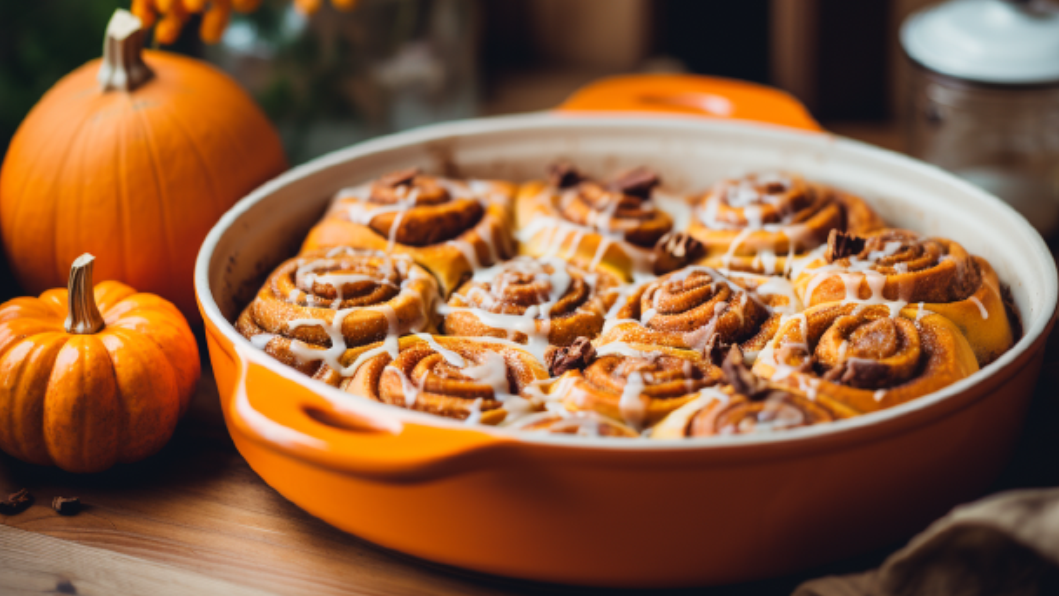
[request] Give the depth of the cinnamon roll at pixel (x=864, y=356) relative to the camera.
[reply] About 51.7 centimetres
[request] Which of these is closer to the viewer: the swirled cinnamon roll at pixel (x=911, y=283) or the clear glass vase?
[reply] The swirled cinnamon roll
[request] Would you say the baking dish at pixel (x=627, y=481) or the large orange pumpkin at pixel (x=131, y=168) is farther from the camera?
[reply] The large orange pumpkin
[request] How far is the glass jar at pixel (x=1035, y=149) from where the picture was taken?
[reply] About 74.7 centimetres
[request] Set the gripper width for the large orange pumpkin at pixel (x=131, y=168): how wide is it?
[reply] About 12.3 centimetres
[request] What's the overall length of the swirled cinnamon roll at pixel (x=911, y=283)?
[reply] About 7.9 centimetres
